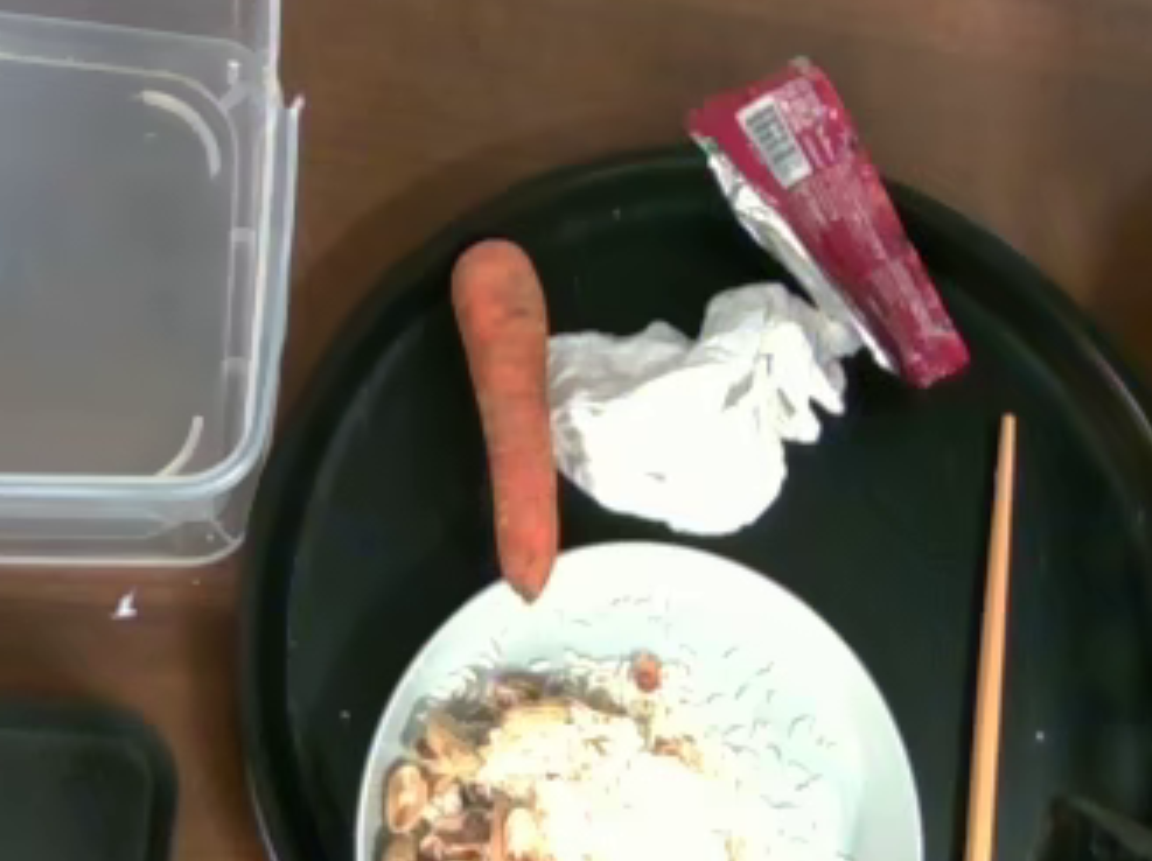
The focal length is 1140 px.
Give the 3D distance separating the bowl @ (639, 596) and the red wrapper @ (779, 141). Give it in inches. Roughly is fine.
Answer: ~7 inches
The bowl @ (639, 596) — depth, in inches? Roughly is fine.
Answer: ~15 inches
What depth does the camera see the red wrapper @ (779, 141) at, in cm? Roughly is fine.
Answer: ~42 centimetres
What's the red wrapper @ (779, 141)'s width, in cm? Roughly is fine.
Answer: ~5 centimetres
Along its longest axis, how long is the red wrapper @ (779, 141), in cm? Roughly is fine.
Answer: ~13 centimetres
